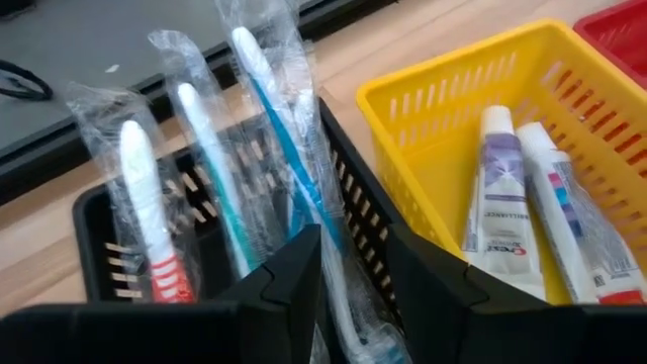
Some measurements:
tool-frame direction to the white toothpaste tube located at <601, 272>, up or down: down
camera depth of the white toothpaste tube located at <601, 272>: 14.8 centimeters
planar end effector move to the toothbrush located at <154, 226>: 6.7 centimeters left; 0.5 centimeters up
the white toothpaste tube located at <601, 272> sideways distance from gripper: 11.6 centimeters right
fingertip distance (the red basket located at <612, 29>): 18.2 centimeters
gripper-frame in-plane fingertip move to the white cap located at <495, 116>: 8.3 centimeters right; 2.9 centimeters up
